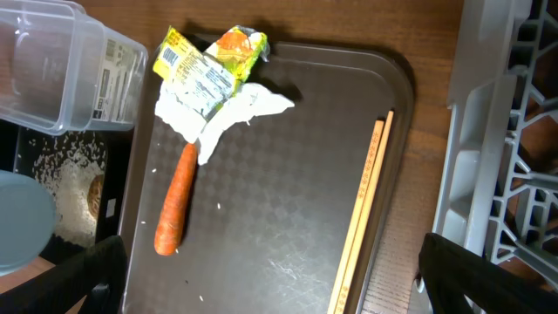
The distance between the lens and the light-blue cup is 28.7 cm.
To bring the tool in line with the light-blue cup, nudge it left.
